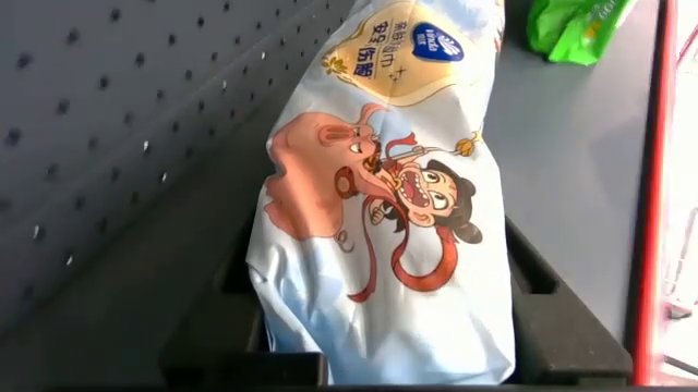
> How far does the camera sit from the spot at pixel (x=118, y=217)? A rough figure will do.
~0.23 m.
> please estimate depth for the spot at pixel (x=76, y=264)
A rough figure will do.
~0.22 m.
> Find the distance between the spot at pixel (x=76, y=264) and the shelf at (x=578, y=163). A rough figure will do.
~0.33 m.
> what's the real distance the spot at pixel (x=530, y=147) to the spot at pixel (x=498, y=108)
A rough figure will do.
~0.05 m.
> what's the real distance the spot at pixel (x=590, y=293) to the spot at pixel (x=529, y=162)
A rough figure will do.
~0.10 m.
